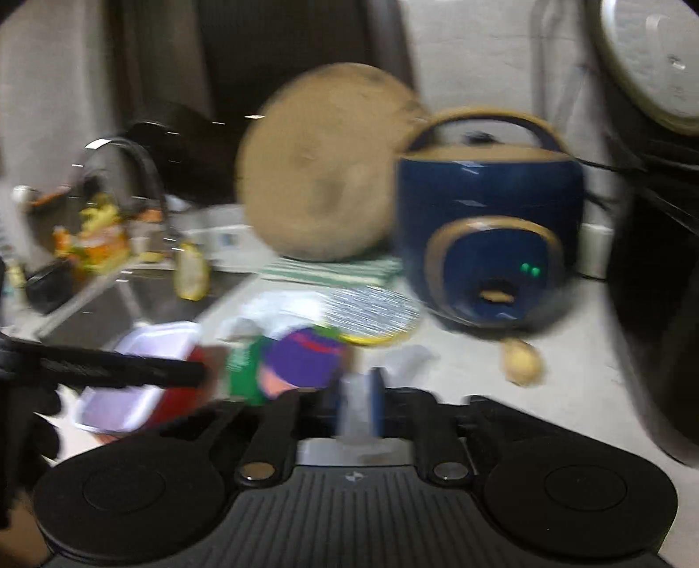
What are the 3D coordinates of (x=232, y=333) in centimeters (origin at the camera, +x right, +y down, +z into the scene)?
(-15.7, 6.5, 41.9)

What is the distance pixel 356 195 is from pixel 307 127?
5.98 inches

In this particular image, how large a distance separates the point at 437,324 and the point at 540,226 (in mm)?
170

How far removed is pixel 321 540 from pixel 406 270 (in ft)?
1.044

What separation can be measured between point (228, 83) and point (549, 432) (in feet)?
2.802

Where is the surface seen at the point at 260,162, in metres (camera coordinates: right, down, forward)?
(-0.168, -0.228, 0.573)

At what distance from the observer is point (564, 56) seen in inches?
11.61

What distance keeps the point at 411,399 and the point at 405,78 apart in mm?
500

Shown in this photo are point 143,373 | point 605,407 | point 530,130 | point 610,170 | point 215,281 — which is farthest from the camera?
point 215,281

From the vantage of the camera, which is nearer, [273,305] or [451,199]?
[451,199]

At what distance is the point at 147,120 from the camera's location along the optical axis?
47.9 cm

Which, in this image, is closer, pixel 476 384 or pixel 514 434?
pixel 514 434

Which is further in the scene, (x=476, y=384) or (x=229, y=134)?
(x=229, y=134)

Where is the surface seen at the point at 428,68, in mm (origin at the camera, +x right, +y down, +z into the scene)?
(114, -323, 402)

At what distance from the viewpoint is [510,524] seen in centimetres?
3.8

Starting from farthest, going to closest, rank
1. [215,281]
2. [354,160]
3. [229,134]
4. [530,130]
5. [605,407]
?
[215,281], [229,134], [354,160], [530,130], [605,407]

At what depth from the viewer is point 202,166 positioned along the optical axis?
2.250 feet

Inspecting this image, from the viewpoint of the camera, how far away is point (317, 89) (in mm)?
468

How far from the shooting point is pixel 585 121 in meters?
0.329

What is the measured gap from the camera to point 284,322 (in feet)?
1.370

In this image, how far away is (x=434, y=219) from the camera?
10.76 inches

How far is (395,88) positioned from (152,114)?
45.1 cm

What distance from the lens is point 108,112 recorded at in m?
0.841
